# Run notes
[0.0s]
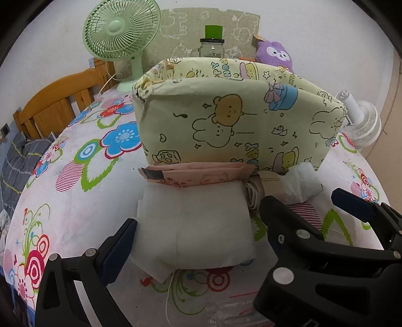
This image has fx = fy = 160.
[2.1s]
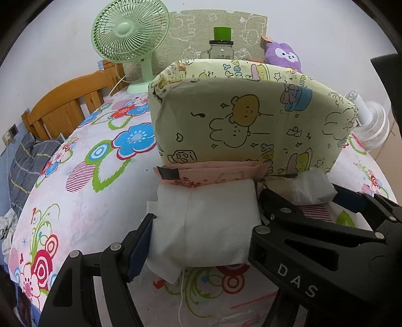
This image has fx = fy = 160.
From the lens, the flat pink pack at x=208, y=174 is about 11.8 centimetres away.
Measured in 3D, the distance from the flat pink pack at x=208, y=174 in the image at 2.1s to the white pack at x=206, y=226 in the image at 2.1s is 4.3 centimetres.
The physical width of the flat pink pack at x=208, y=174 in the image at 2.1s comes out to 1.8 centimetres.
